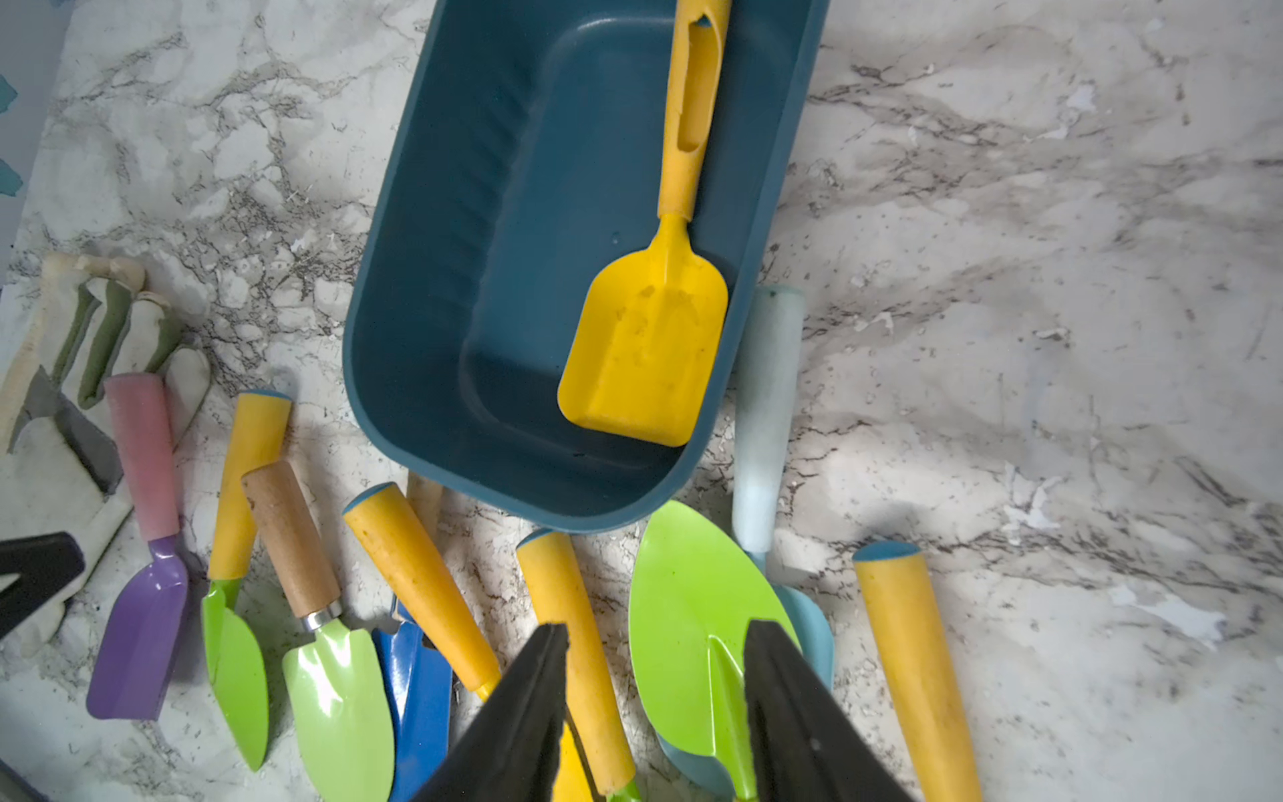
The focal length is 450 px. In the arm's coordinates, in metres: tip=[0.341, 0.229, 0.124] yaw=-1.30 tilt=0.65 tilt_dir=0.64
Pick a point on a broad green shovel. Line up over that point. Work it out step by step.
Broad green shovel: pixel (693, 589)
Going straight down, the gripper lands at: (708, 561)
Offset right in the image ≈ -0.006 m
Offset up in the image ≈ -0.012 m
Image right, in the arm's axes = (cos(yaw), sin(yaw)) = (cos(-1.30), sin(-1.30)) = (0.267, -0.964)
Image up, in the arm's axes = (-sin(yaw), cos(yaw)) = (0.964, 0.267)
Move = offset right × image right + offset up × image up = -0.006 × (0.267, -0.964) + (-0.012) × (0.964, 0.267) = (-0.013, 0.003) m
Target = tip + move = (0.341, 0.229) + (-0.013, 0.003) = (0.328, 0.232) m
Length of the move = √((-0.013)² + 0.003²) = 0.013 m
Lined up before the move (within 0.02 m)? 0.013 < 0.02, so yes
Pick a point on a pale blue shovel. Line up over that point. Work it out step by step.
Pale blue shovel: pixel (766, 416)
Going straight down, the gripper lands at: (708, 561)
Offset right in the image ≈ 0.026 m
Offset up in the image ≈ 0.055 m
Image right, in the arm's axes = (cos(yaw), sin(yaw)) = (cos(-1.30), sin(-1.30)) = (0.267, -0.964)
Image up, in the arm's axes = (-sin(yaw), cos(yaw)) = (0.964, 0.267)
Move = offset right × image right + offset up × image up = 0.026 × (0.267, -0.964) + 0.055 × (0.964, 0.267) = (0.060, -0.010) m
Target = tip + move = (0.341, 0.229) + (0.060, -0.010) = (0.401, 0.219) m
Length of the move = √(0.060² + (-0.010)²) = 0.061 m
Lined up before the move (within 0.02 m)? 0.061 ≥ 0.02, so no
